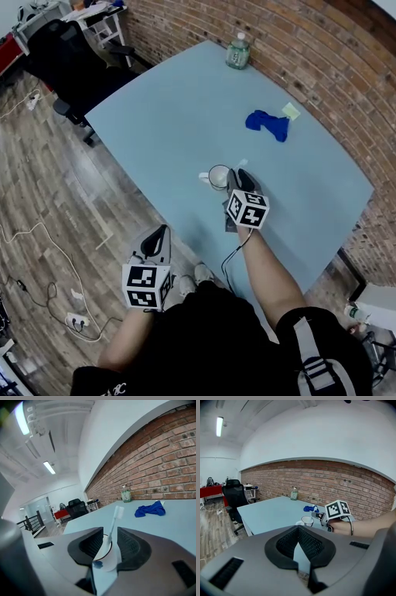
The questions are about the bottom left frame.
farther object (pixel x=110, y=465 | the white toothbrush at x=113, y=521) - Pixel x=110, y=465
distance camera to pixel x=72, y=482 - 384.1 centimeters
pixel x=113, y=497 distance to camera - 109.5 centimeters
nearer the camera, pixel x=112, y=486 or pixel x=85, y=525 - Pixel x=85, y=525
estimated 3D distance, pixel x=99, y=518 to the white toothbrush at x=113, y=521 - 39.7 centimeters
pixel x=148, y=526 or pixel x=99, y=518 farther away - Pixel x=99, y=518
